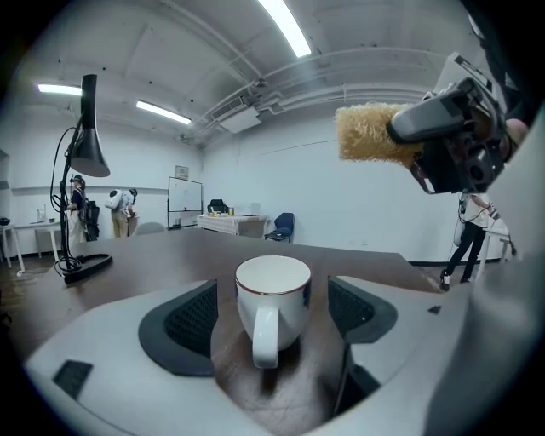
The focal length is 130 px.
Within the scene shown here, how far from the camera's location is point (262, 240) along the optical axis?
0.583m

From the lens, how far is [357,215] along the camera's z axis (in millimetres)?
1858

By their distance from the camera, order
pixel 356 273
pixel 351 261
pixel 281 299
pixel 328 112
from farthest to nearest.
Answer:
pixel 328 112 → pixel 351 261 → pixel 356 273 → pixel 281 299

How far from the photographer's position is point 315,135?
210.2 cm

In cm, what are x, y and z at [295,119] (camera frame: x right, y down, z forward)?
(44.2, -199.7, 227.0)

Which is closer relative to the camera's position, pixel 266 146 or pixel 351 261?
pixel 351 261

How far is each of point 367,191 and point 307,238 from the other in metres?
1.283

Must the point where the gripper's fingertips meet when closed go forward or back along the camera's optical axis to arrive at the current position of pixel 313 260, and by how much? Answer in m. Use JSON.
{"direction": "forward", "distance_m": 0.255}

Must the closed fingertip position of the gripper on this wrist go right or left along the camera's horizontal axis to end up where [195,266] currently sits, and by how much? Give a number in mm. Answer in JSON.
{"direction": "left", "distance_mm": 219}

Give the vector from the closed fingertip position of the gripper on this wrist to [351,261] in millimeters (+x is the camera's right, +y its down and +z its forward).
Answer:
(220, 78, 223)

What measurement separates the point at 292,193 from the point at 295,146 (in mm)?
932

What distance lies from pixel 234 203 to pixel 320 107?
9.424 ft

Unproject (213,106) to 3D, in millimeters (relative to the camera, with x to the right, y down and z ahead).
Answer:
(-1457, -2673, 2373)

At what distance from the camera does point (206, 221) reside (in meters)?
2.053

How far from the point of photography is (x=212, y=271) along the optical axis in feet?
0.959

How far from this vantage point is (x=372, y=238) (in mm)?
1747

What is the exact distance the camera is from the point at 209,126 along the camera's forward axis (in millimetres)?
2741

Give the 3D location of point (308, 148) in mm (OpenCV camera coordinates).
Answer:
(651, -1259, 2184)

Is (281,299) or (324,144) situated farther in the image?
(324,144)

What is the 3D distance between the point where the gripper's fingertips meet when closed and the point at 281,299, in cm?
2.7

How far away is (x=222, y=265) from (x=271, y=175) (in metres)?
2.467

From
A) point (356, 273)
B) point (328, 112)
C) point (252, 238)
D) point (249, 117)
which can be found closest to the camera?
point (356, 273)

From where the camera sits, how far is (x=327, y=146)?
2016mm

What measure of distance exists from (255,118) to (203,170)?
2.479 meters

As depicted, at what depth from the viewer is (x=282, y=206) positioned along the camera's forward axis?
98.51 inches

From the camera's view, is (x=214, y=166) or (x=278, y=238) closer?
(x=278, y=238)

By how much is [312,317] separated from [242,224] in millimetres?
3000
